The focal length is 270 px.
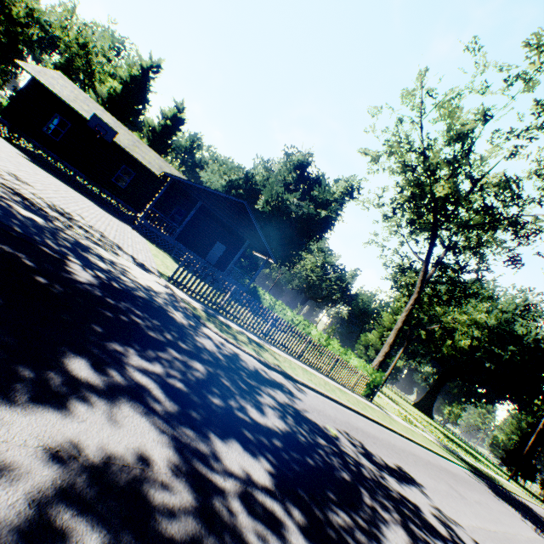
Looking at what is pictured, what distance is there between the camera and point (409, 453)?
10352 millimetres

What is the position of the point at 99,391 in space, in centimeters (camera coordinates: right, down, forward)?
(-174, 121, 275)

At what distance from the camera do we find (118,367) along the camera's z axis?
331 cm

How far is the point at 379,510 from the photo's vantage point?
439cm

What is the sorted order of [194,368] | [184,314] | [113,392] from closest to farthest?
[113,392] → [194,368] → [184,314]

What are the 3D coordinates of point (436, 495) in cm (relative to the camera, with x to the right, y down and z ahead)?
(445, 606, 736)

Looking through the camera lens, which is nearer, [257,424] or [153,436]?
[153,436]

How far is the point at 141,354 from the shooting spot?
3.97 meters

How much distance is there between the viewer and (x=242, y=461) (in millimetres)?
3215

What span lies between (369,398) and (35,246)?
715 inches

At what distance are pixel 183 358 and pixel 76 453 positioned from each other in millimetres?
2767

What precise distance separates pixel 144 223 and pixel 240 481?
63.1 ft

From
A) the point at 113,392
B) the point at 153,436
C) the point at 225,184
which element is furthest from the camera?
the point at 225,184

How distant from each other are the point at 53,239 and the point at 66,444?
215 inches

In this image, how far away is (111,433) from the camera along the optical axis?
2389 millimetres

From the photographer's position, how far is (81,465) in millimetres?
1967

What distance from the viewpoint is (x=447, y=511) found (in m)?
6.74

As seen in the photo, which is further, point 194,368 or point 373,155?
point 373,155

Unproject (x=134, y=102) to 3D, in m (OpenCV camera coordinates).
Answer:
(-24.68, -30.49, 48.91)

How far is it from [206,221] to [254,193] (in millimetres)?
15887

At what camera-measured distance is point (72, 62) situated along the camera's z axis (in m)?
61.1

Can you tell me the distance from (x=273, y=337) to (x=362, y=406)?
5.25 m

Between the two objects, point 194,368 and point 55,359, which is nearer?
point 55,359
